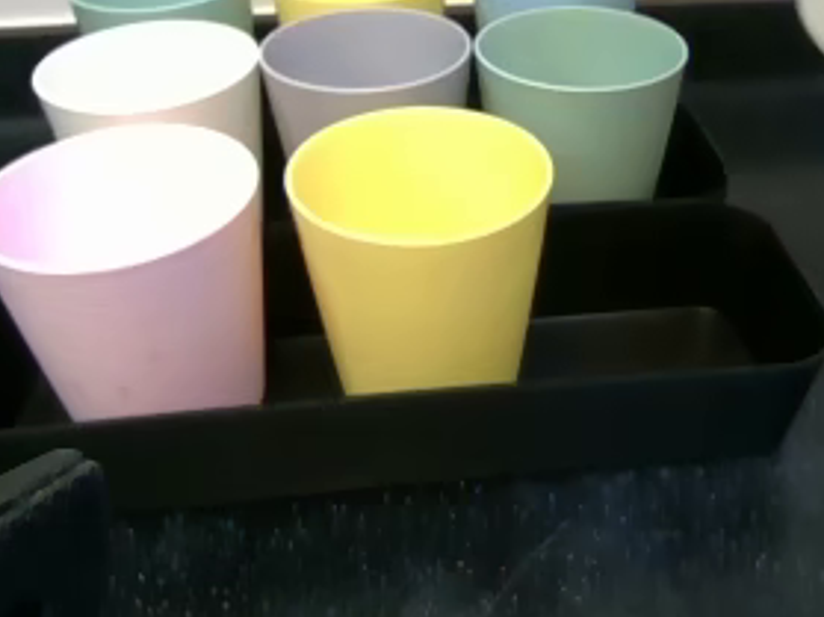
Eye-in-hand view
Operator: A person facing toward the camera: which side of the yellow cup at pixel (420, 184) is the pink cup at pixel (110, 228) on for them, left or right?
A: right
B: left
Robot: A
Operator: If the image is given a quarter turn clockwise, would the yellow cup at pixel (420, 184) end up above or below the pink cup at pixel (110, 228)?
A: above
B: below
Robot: B
